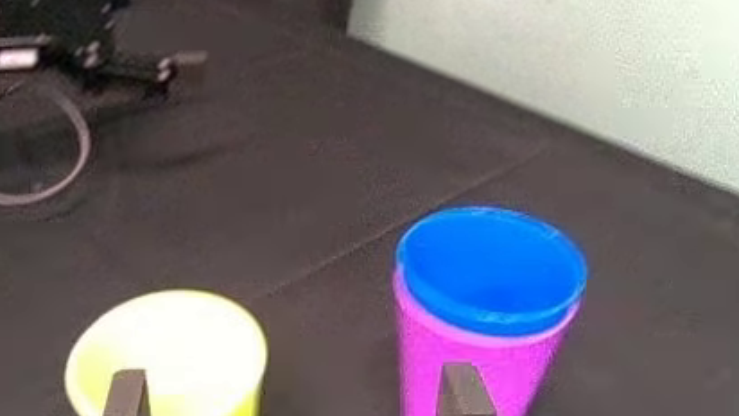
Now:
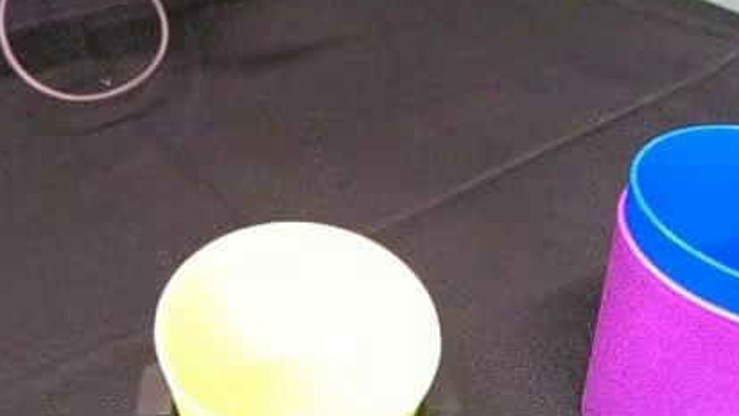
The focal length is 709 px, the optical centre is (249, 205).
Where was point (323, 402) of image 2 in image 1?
out of view
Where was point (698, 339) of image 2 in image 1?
[446, 349]
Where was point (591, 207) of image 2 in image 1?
hidden
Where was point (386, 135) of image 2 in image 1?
[269, 221]
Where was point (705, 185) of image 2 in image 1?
[465, 248]
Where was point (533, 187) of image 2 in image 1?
[381, 257]
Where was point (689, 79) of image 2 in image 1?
[506, 168]
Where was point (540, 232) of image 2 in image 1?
[385, 292]
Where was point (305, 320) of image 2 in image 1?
[188, 355]
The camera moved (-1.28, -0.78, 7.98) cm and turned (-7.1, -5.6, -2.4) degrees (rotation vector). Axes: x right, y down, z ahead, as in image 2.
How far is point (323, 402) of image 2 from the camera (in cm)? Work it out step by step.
Same point in image 1: out of view, so can't triangulate
Depth ≈ 19.3 cm
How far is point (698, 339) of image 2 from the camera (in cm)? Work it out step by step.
Same point in image 1: (446, 349)
Lens distortion: small
Corrected for the turn = (446, 349) rotated by (7.1, 5.6, 2.4) degrees = (514, 272)
Shift in x = 514 - 698 = -184 px
Pixels from centre = 514 - 249 = 265 px
Depth = (focal length × move right - pixels from centre × move ahead) / shift = (709 × (-1.28) - 265 × 7.98) / (-184) = (-907.52 - 2114.7) / (-184) = -3022.22 / (-184) = 16.4 cm
